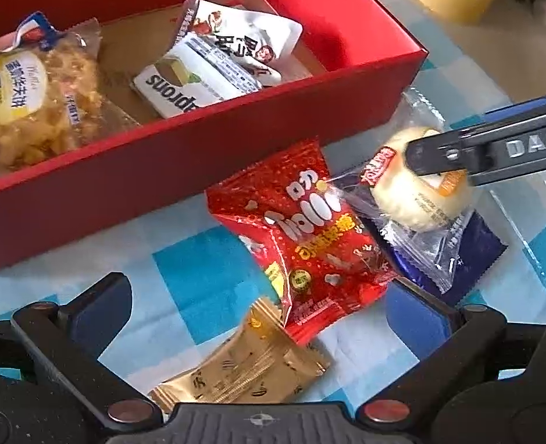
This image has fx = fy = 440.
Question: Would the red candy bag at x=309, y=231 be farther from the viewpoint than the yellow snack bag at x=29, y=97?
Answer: Yep.

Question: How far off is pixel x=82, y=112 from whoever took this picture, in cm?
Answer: Approximately 19.7 cm.

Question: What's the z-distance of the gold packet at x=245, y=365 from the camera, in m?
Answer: Approximately 0.196 m.

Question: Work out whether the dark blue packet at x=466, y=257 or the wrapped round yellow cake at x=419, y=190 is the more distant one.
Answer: The dark blue packet.

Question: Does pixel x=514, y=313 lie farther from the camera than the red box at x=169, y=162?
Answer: Yep.

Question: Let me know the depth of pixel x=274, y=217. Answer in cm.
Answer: Approximately 22.2 cm.

